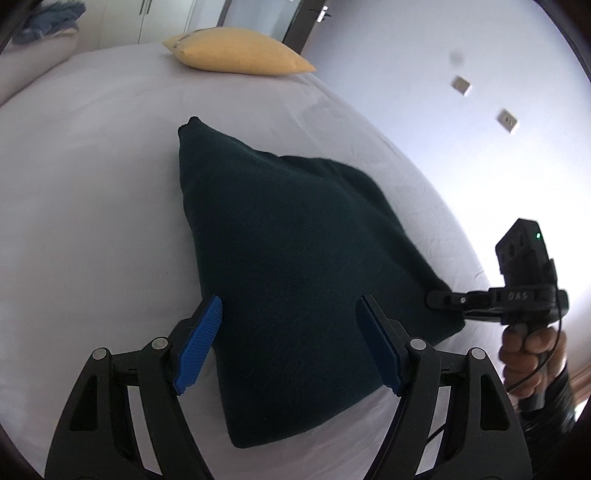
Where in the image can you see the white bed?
(92, 185)

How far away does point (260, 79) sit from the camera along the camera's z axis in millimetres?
546

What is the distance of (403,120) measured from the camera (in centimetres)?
141.4

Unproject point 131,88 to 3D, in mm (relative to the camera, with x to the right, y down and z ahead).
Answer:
(-344, -342, 324)

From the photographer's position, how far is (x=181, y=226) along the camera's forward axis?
0.19 m

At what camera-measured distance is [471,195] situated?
115.7 centimetres

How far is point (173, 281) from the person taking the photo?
16.3 cm

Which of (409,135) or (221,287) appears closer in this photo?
(221,287)

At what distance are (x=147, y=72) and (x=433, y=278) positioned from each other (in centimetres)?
77.1

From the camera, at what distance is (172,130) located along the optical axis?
0.911ft

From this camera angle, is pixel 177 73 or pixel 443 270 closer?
pixel 443 270

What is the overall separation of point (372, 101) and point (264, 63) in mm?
1487

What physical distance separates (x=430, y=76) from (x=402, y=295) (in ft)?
5.88

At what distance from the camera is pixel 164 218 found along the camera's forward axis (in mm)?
192

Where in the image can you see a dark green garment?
(296, 259)

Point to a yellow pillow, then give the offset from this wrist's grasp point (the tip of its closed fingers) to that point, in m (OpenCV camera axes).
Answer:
[236,55], offset (-0.138, -0.539, 0.319)

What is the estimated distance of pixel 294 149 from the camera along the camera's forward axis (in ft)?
1.17

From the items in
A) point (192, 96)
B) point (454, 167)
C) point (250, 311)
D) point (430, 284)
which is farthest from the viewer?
point (454, 167)

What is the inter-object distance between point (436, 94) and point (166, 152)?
1765 millimetres

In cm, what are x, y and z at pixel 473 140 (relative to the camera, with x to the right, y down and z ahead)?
(122.1, -68.7, 102.9)
